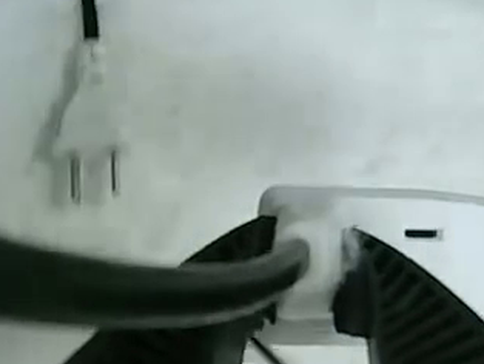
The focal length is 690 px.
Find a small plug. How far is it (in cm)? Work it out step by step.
Position in the image: (90, 141)
Edges: (87, 40), (87, 181)
Apparent size = 181 - 40 = 141 px
True size ≈ 4.8 cm
Depth = focal length * true size / apparent size = 690 * 4.8 / 141 = 23.5 cm
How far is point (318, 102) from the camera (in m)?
0.249
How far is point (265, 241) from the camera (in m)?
0.131
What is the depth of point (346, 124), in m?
0.248
